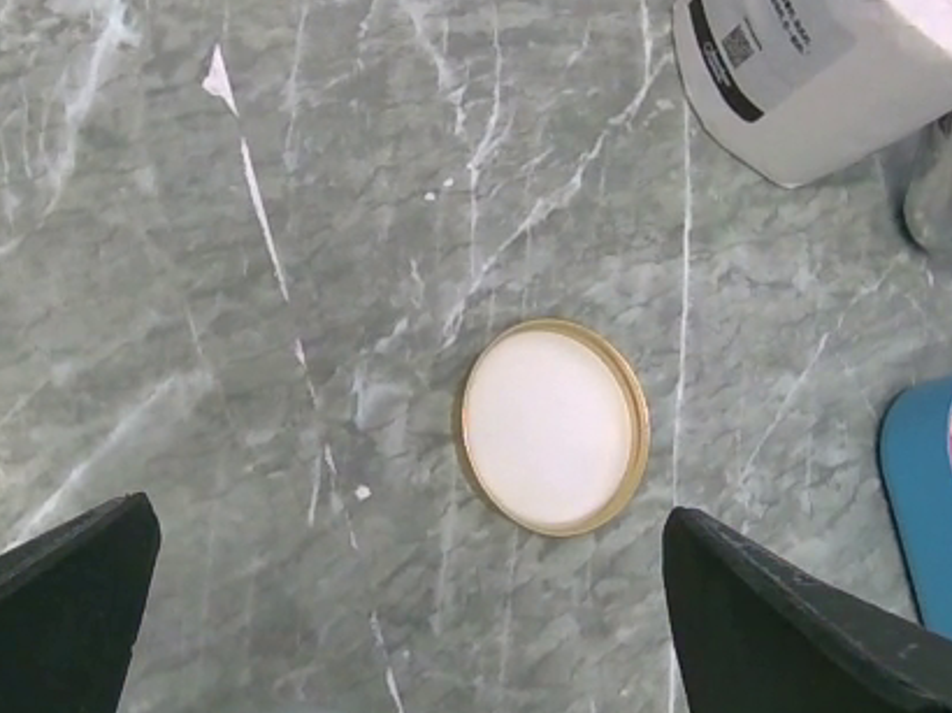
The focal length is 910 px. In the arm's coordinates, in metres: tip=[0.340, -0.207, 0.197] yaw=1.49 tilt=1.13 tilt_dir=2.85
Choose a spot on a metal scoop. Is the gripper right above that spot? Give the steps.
Metal scoop: at (950, 200)
Where the gripper would land: (214, 561)
Offset right in the image ≈ 0.330 m
Offset up in the image ≈ 0.178 m
Image right, in the arm's axes = (cos(yaw), sin(yaw)) = (cos(1.49), sin(1.49)) = (0.081, 0.997)
Image up, in the arm's axes = (-sin(yaw), cos(yaw)) = (-0.997, 0.081)
Move = offset right × image right + offset up × image up = 0.330 × (0.081, 0.997) + 0.178 × (-0.997, 0.081) = (-0.151, 0.343) m
Target = tip + move = (0.340, -0.207) + (-0.151, 0.343) = (0.189, 0.136) m
Distance to move = √((-0.151)² + 0.343²) = 0.375 m
Lined up (within 0.02 m)? 0.375 ≥ 0.02, so no
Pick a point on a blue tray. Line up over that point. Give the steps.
Blue tray: at (920, 479)
Where the gripper would land: (214, 561)
Offset right in the image ≈ 0.311 m
Offset up in the image ≈ 0.044 m
Image right, in the arm's axes = (cos(yaw), sin(yaw)) = (cos(1.49), sin(1.49)) = (0.081, 0.997)
Image up, in the arm's axes = (-sin(yaw), cos(yaw)) = (-0.997, 0.081)
Move = offset right × image right + offset up × image up = 0.311 × (0.081, 0.997) + 0.044 × (-0.997, 0.081) = (-0.019, 0.314) m
Target = tip + move = (0.340, -0.207) + (-0.019, 0.314) = (0.321, 0.107) m
Distance to move = √((-0.019)² + 0.314²) = 0.315 m
Already lined up (within 0.02 m)? 0.315 ≥ 0.02, so no
